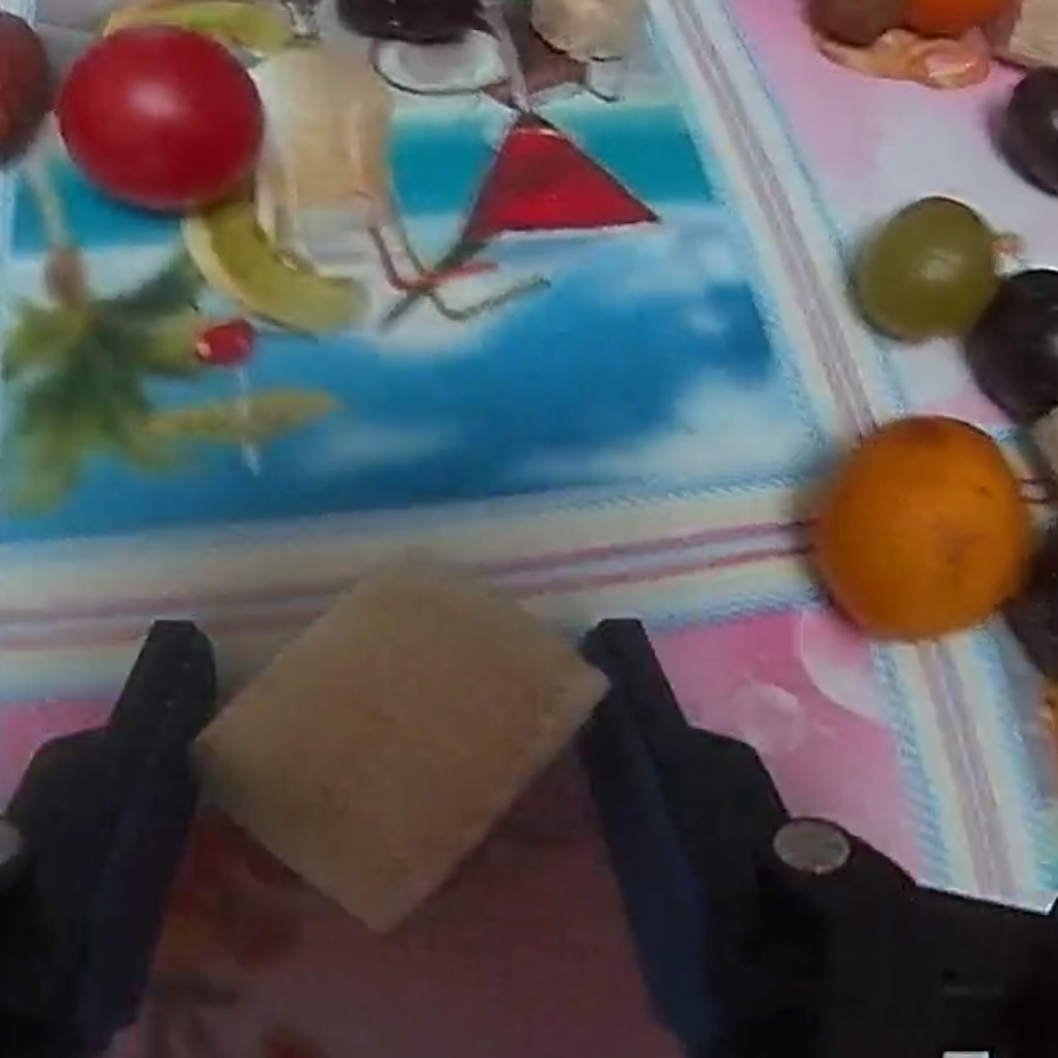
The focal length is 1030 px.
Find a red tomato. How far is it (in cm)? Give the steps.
Location: (158, 115)
Endpoints: (96, 183), (229, 50)
Size in the image = √((229 - 96)² + (183 - 50)²) = 188 px
True size ≈ 2.9 cm
Depth = focal length · true size / size in the image = 1030 · 2.9 / 188 = 15.9 cm
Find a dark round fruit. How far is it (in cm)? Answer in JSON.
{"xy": [1037, 335], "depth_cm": 14.8}
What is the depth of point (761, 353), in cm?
16.0
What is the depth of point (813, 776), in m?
0.12
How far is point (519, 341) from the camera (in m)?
0.16
